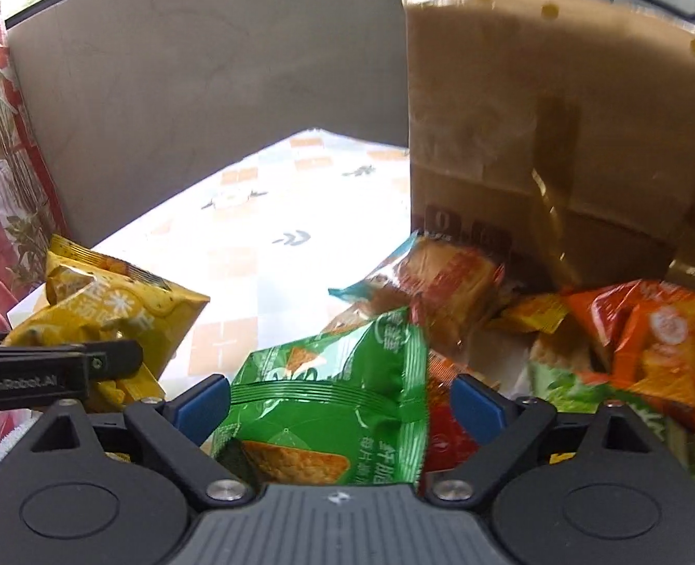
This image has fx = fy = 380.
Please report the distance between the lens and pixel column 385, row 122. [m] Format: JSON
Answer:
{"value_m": 1.223}
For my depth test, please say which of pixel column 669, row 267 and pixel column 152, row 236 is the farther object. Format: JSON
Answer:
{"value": "pixel column 152, row 236"}
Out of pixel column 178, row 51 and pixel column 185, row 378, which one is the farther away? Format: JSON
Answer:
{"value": "pixel column 178, row 51"}
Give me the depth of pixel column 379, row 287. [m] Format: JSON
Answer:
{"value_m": 0.253}
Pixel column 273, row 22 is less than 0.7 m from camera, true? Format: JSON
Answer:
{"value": false}
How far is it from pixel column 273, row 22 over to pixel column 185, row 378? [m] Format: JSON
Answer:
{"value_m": 1.079}
